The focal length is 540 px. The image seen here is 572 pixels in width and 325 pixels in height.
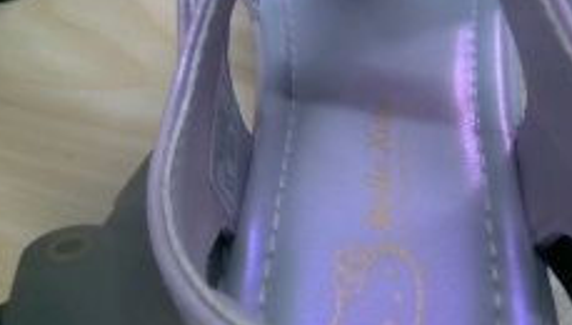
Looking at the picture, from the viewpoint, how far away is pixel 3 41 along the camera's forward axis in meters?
0.166

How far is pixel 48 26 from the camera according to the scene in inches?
6.53

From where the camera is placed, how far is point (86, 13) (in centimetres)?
16.6

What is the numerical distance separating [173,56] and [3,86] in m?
0.050

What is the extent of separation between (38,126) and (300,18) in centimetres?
8.1

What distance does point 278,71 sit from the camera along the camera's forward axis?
104 millimetres

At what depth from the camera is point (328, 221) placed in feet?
0.283

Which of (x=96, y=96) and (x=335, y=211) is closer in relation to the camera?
(x=335, y=211)

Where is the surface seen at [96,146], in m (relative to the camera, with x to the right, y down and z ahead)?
(-0.049, -0.005, 0.145)

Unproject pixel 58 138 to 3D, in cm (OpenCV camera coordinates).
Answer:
(-5.9, -0.7, 14.8)

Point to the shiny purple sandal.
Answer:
(400, 186)

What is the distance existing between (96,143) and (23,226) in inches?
1.01

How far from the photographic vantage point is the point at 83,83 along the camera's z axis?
0.508ft

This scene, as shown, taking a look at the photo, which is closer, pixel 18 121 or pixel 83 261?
pixel 83 261

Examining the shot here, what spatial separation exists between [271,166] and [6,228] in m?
0.081

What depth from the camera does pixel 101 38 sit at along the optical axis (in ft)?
0.529

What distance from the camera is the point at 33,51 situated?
0.533 ft
